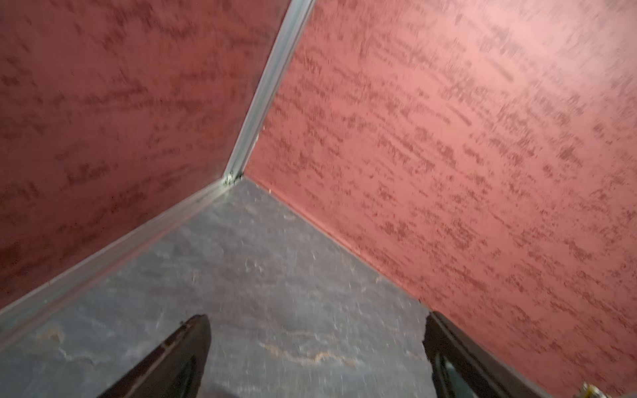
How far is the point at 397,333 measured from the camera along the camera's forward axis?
477 millimetres

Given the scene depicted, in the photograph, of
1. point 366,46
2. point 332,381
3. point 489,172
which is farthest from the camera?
point 489,172

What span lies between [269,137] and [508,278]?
0.669m

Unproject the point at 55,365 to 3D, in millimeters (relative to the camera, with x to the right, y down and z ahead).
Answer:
(-248, 150, 211)

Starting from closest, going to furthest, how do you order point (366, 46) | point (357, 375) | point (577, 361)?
point (357, 375)
point (366, 46)
point (577, 361)

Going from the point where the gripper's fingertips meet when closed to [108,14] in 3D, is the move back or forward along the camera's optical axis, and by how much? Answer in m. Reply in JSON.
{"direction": "forward", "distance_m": 0.085}

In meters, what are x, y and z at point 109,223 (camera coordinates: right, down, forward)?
(-0.283, 0.034, 0.305)

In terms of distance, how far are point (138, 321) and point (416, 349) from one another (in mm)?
502

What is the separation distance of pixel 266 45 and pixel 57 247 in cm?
41.3

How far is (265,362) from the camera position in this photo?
1.007ft

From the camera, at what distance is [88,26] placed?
0.173 metres

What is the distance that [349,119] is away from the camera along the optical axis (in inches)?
19.55

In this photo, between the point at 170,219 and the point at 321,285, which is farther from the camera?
the point at 321,285

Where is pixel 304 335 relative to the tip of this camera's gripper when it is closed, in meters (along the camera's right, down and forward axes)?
(-0.020, 0.159, 0.266)

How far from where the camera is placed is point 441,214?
0.527 meters

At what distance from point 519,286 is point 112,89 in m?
0.824

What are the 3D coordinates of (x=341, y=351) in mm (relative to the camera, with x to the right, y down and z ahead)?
(43, 244, 377)

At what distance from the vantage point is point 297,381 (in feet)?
1.019

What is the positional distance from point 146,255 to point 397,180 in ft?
1.612

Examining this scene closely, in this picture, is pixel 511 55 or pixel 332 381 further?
pixel 511 55

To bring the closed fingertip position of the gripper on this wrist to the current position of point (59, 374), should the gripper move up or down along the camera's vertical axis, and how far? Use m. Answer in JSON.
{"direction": "down", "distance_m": 0.105}

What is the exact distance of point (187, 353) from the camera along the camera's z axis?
8.0cm

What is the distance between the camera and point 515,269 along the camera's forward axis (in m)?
0.533

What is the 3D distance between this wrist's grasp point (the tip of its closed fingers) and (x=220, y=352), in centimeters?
26.6

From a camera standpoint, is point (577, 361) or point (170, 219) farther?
point (577, 361)

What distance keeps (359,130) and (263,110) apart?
22.2 cm

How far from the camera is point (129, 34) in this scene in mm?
201
